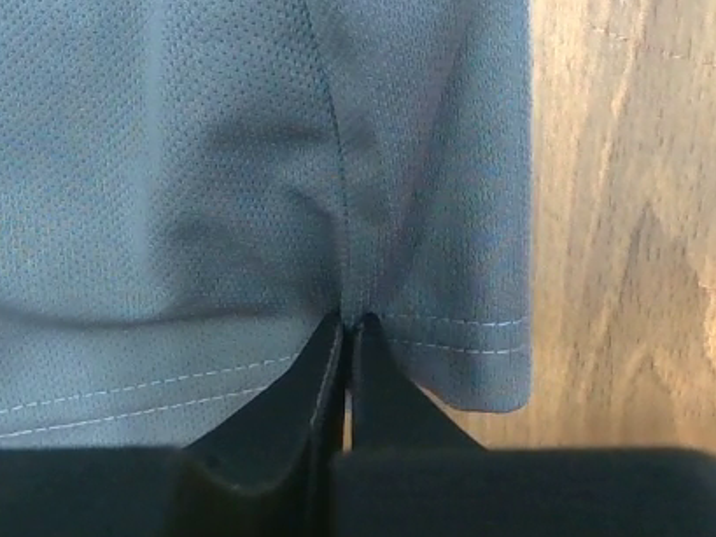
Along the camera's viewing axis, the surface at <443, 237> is 0.135m out.
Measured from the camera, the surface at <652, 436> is 0.179m away.
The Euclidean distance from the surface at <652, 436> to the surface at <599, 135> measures 0.088m.
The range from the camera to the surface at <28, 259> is 0.136m.
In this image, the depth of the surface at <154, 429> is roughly 0.163m.
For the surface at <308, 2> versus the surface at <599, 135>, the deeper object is the surface at <599, 135>.
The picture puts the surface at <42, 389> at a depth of 0.156m.
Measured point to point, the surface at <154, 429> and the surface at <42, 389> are 0.026m apart.
